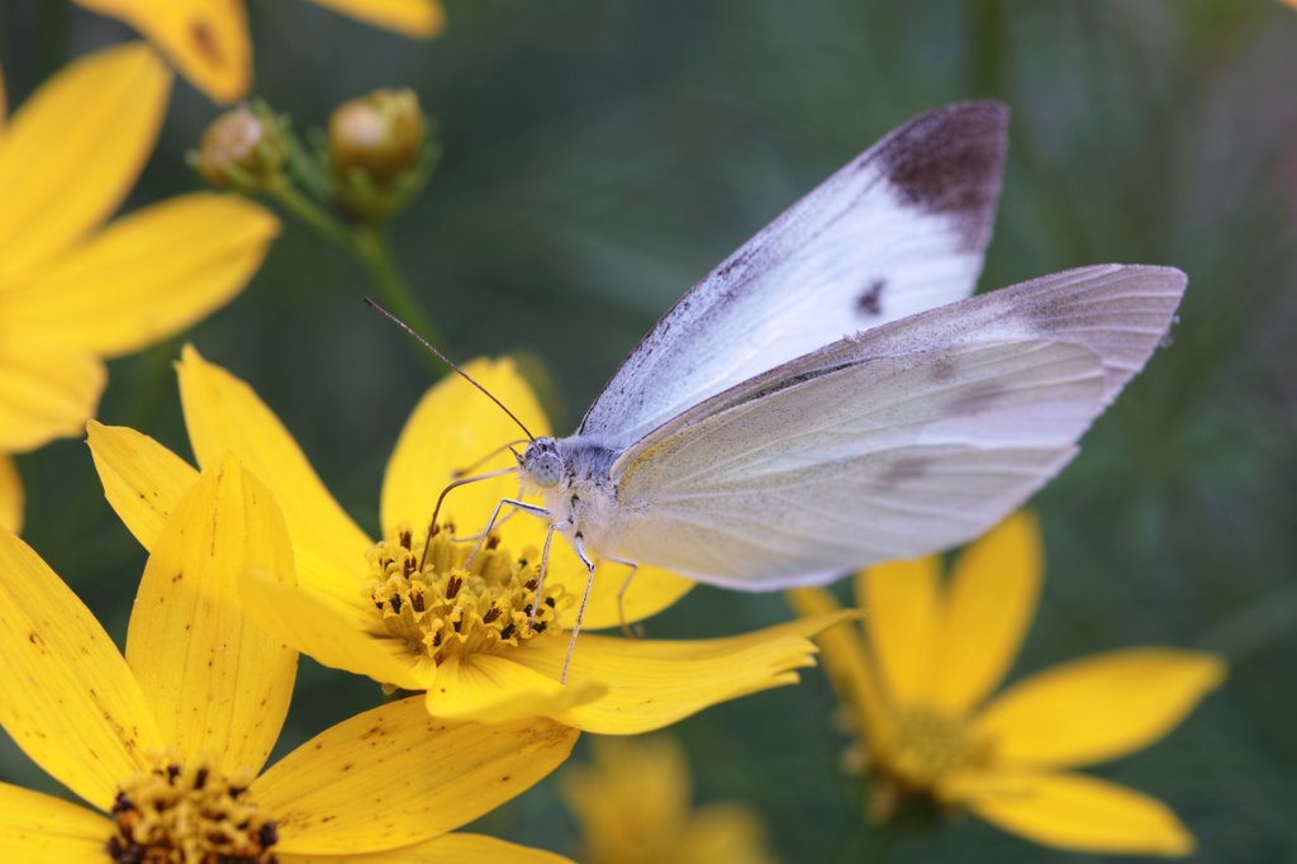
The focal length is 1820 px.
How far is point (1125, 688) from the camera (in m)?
0.10
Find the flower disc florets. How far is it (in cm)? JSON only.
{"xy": [461, 596], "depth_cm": 7.9}
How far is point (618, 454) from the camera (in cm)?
8.5
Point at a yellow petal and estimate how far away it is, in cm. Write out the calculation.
Position in the image: (671, 670)
Edge pixels: (438, 683), (851, 612)
Size in pixels = √((851 - 438)² + (683 - 612)²) = 419 px
Physical size ≈ 1.7 cm
Depth = focal length × physical size / size in pixels = 1820 × 1.7 / 419 = 7.4 cm
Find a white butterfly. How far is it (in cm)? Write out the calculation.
Position in the image: (851, 383)
Edge pixels: (488, 528), (1173, 269)
Size in pixels = √((1173 - 488)² + (528 - 269)²) = 732 px
Physical size ≈ 3.5 cm
Depth = focal length × physical size / size in pixels = 1820 × 3.5 / 732 = 8.7 cm
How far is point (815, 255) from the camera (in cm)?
8.9
